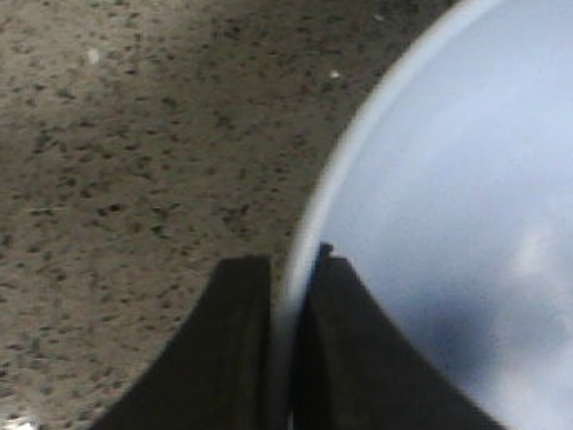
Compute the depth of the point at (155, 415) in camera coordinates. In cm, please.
Roughly 8.0 cm.
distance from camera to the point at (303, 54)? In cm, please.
The depth is 21.8 cm.
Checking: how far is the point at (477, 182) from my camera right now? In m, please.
I'd estimate 0.157 m.
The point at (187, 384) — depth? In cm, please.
It's about 8.6 cm away.
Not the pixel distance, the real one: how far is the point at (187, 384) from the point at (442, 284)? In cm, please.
8.6 cm
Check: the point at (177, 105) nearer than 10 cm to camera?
no
